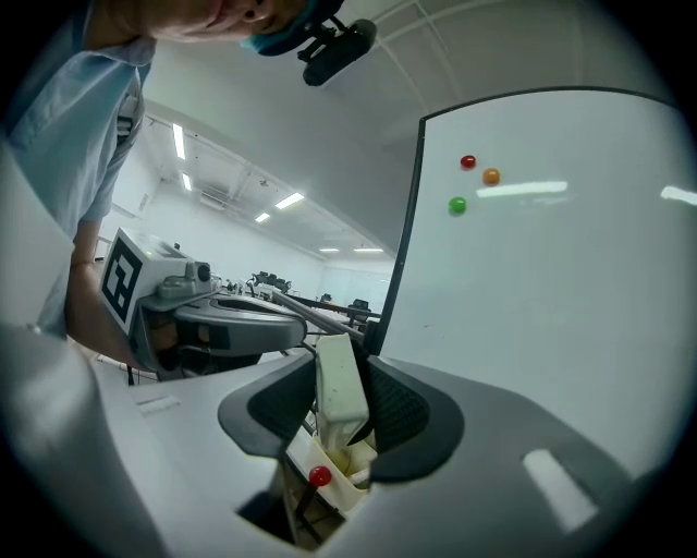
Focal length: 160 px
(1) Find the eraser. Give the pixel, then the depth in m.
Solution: (338, 381), 0.08 metres
